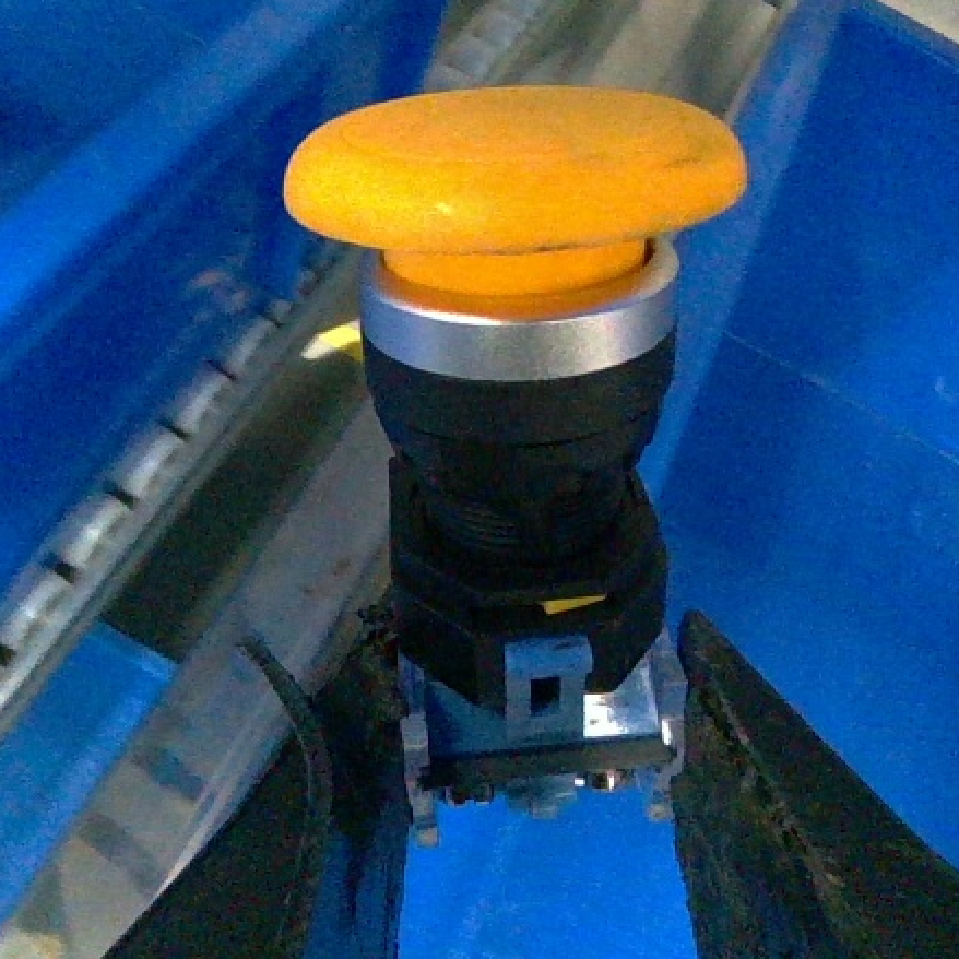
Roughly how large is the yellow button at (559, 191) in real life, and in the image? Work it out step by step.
Physical size ≈ 3.8 cm
Endpoints: (287, 191), (741, 191)
Apparent size = 741 − 287 = 454 px
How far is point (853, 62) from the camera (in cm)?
33.9
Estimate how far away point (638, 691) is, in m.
0.089
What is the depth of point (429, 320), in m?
0.069
